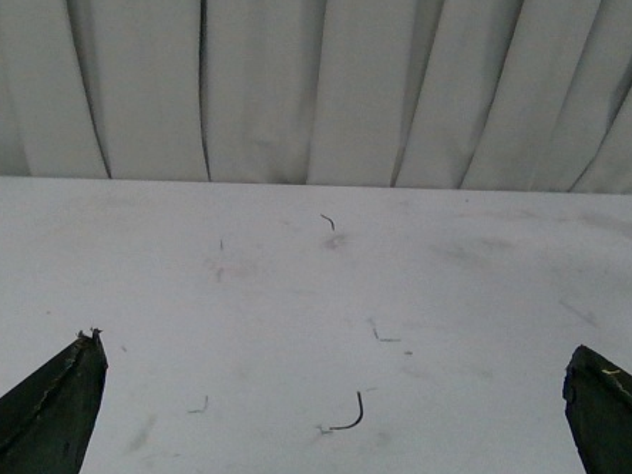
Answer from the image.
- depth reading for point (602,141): 69.1 centimeters
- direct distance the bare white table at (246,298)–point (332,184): 24.0 centimeters
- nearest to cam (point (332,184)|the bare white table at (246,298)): the bare white table at (246,298)
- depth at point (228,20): 56.2 centimeters
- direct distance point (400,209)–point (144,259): 30.0 centimeters
